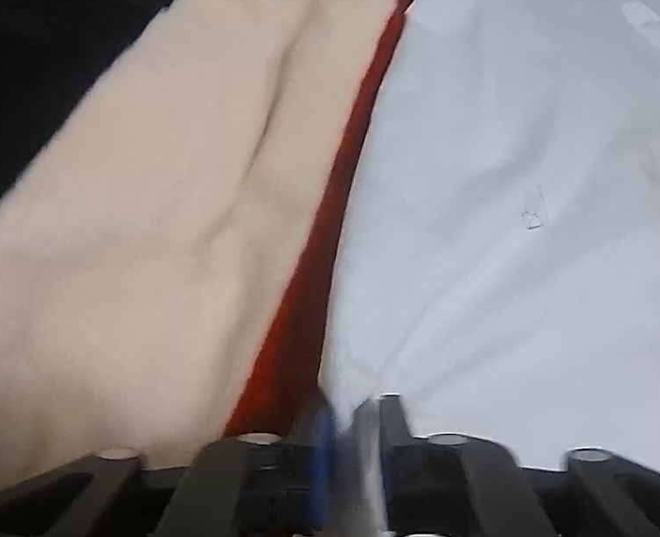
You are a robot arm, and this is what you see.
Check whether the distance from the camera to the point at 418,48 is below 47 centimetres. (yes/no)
Yes.
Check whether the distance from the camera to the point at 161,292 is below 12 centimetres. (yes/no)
No.
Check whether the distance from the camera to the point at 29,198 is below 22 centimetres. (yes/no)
Yes.
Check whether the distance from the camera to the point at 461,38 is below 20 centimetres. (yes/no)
No.
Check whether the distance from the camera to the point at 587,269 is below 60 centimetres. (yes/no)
Yes.
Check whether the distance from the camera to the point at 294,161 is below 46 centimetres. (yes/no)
Yes.
